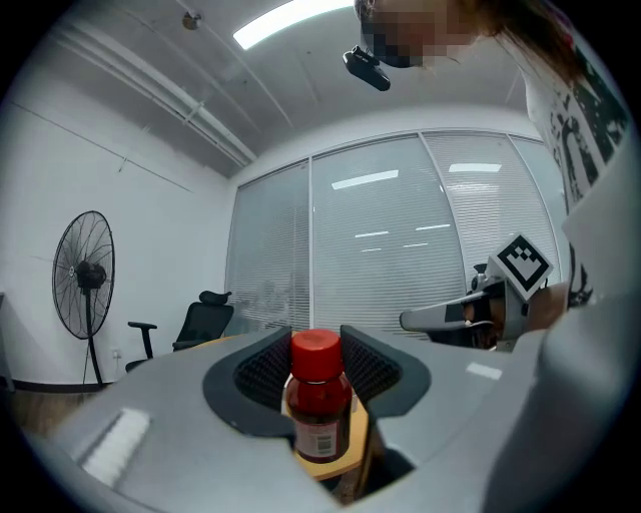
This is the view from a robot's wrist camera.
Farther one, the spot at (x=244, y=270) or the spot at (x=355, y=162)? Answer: the spot at (x=244, y=270)
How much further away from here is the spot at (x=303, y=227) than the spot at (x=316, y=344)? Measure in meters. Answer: approx. 1.21 m
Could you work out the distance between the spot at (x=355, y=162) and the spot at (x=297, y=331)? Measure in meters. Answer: approx. 1.56 m
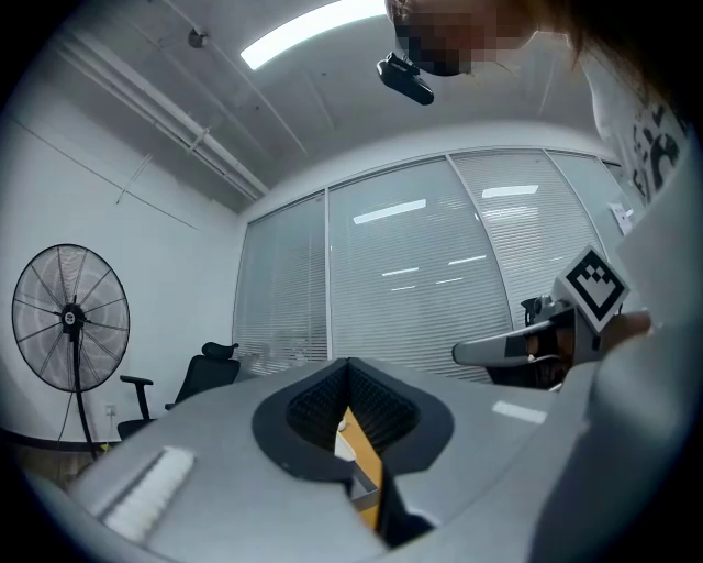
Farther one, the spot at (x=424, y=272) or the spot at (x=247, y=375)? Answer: the spot at (x=247, y=375)
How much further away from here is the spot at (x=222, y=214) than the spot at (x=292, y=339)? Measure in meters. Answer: approx. 0.50 m
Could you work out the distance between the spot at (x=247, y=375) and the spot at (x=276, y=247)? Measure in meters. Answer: approx. 1.19 m
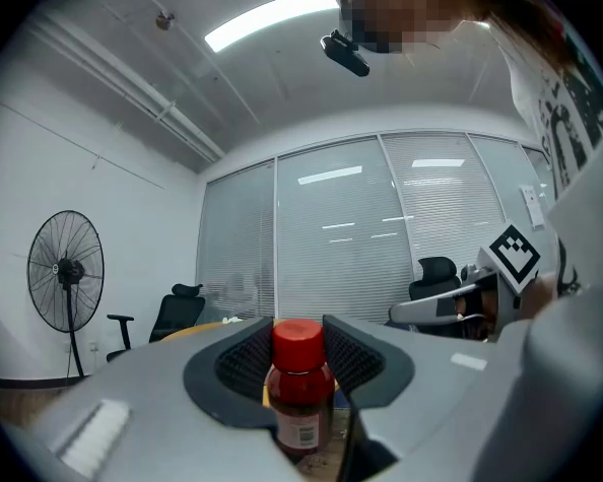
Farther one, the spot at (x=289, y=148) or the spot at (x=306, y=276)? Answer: the spot at (x=289, y=148)
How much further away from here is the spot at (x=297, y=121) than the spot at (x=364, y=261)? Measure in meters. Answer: approx. 0.51 m
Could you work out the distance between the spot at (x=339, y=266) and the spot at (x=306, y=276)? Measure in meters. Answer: approx. 0.29 m
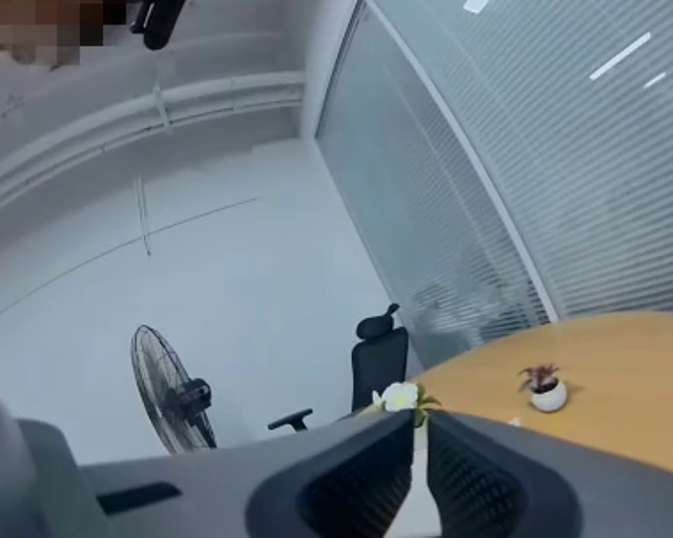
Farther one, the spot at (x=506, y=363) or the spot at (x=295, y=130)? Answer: the spot at (x=295, y=130)
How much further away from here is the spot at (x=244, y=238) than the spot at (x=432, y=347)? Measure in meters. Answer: approx. 0.45 m
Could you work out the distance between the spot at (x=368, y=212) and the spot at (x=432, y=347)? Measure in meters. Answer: approx. 0.90 m
